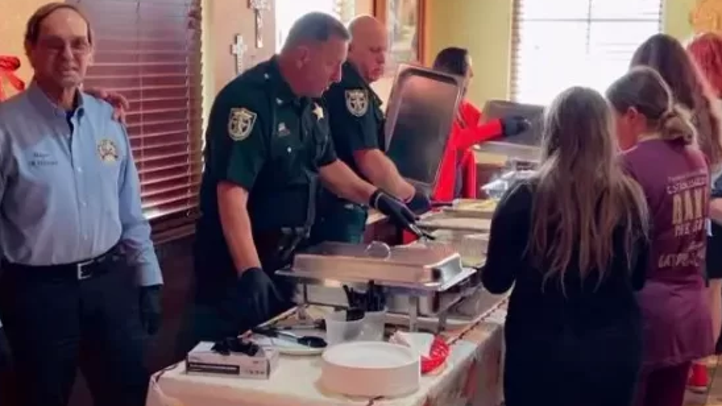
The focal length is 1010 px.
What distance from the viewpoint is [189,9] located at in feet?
11.3

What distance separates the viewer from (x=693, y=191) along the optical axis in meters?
2.46

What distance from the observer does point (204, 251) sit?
2704mm

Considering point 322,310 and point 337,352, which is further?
point 322,310

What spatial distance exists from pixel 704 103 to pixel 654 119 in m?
0.47

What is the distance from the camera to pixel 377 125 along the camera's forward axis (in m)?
3.34

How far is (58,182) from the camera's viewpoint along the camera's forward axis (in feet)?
7.68

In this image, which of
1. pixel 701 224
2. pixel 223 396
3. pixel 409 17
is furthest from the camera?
pixel 409 17

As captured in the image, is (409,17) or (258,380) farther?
(409,17)

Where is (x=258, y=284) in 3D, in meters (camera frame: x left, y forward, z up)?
(0.24, 2.39, -0.19)

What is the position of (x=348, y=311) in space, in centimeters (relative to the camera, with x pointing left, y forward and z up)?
(3, 239, -26)

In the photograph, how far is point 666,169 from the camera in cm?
242

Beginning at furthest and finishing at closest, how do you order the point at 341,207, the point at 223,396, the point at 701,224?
the point at 341,207
the point at 701,224
the point at 223,396

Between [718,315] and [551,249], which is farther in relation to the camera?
[718,315]

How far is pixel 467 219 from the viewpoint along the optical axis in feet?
11.3

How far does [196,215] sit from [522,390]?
1635 mm

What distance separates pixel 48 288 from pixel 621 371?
130cm

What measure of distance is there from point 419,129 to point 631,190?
158 centimetres

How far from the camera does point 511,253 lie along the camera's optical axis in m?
2.16

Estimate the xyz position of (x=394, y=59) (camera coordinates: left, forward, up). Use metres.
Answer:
(-0.17, 5.15, 0.73)

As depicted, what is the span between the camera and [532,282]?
2.16 metres

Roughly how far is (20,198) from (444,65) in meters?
2.21

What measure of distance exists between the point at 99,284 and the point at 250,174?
46 cm
